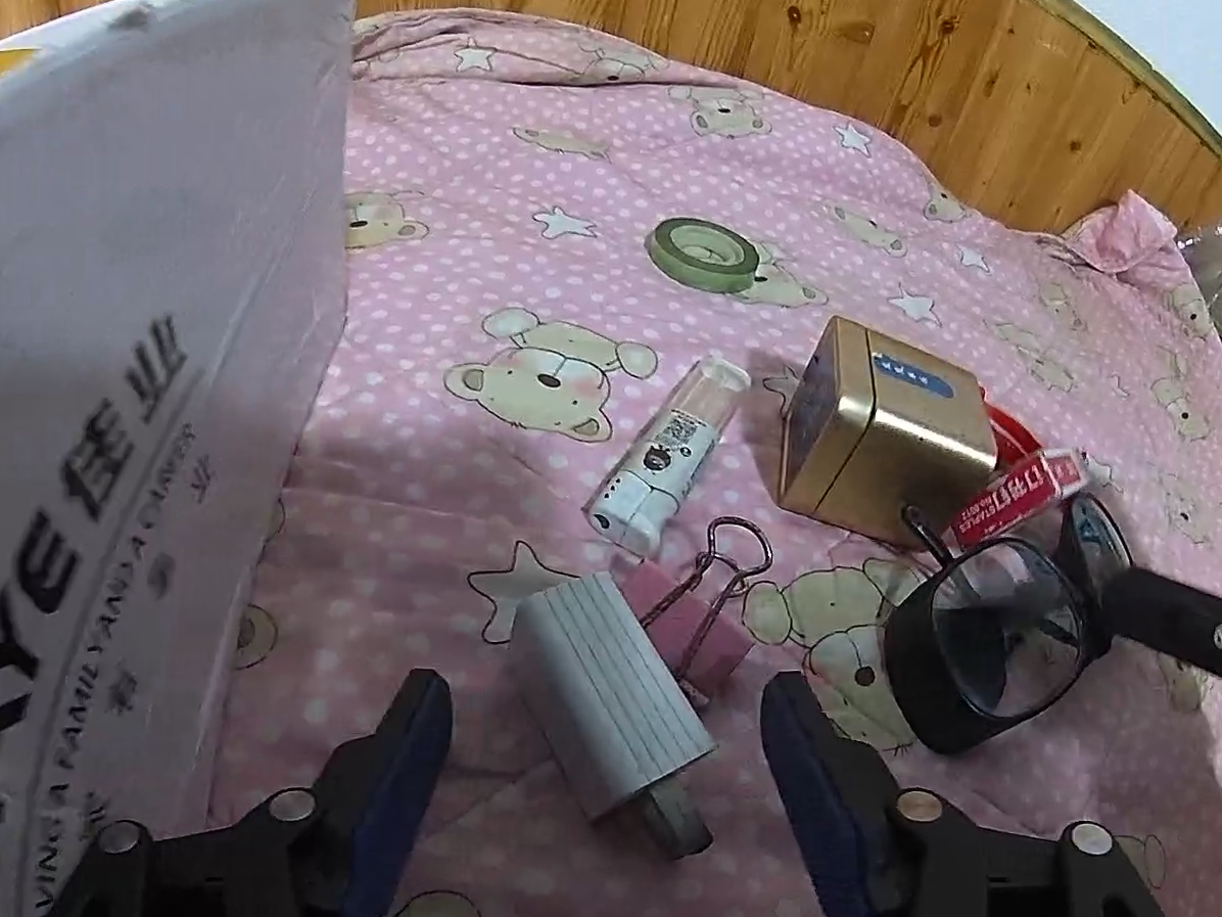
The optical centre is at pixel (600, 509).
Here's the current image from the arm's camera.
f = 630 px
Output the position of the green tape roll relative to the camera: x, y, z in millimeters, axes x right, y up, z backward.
(43, 113, -253)
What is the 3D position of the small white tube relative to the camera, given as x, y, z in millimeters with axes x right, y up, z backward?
(11, 8, -166)
